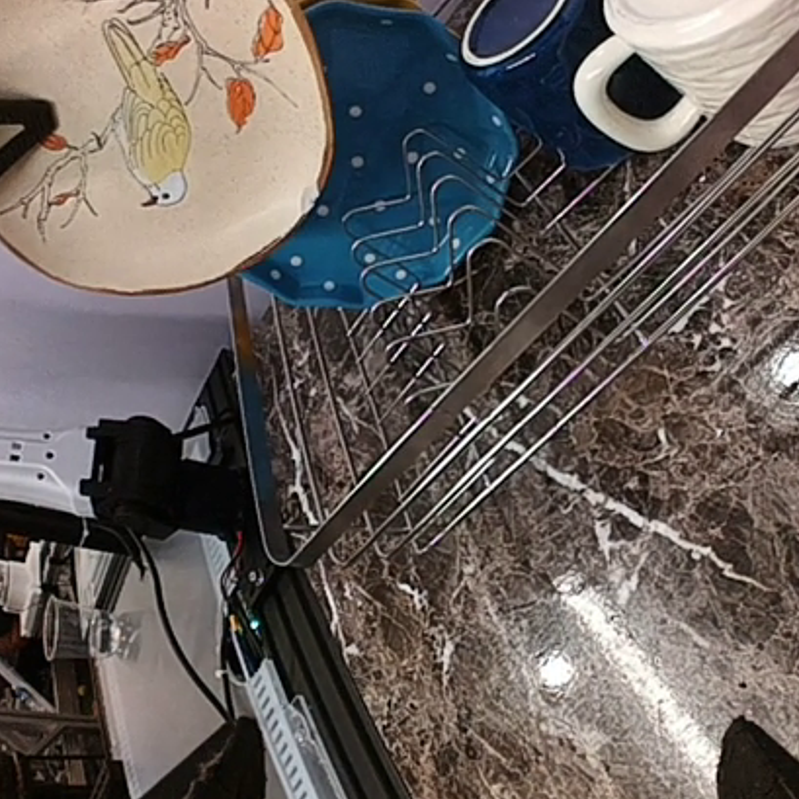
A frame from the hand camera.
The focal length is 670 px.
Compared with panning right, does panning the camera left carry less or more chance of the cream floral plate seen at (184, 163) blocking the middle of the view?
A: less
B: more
B
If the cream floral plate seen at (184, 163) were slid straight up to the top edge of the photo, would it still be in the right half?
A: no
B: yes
A
